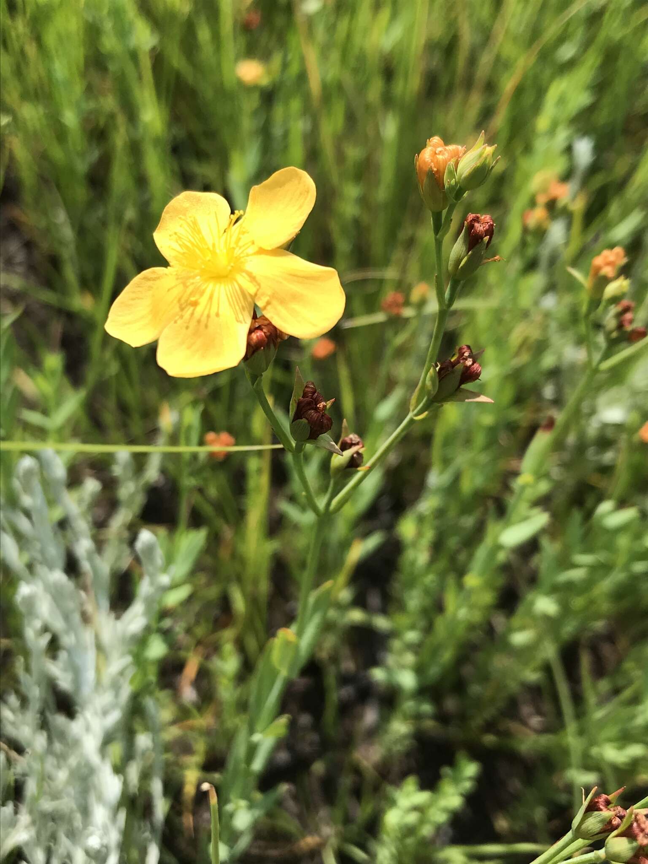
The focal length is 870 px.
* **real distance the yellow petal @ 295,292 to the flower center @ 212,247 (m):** 0.016
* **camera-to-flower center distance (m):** 0.113
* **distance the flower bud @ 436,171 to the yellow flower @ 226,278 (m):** 0.031
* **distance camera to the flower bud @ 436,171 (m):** 0.095
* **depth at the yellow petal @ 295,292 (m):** 0.103
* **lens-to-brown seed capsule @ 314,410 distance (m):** 0.095
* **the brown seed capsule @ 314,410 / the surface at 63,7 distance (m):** 0.100
